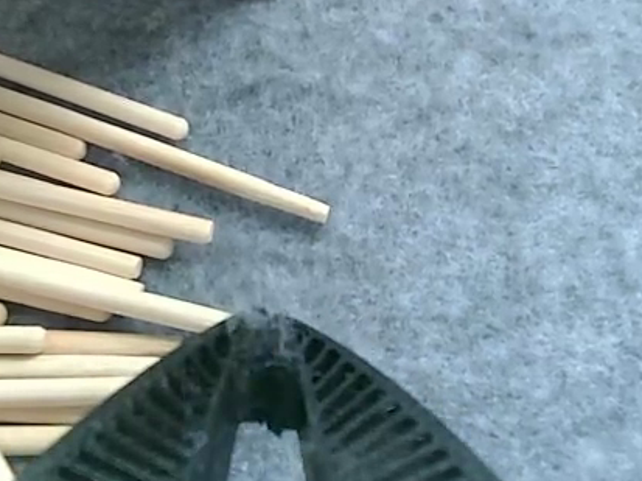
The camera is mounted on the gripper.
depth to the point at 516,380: 15.7 cm
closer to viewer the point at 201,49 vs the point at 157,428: the point at 157,428
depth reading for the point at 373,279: 16.2 cm
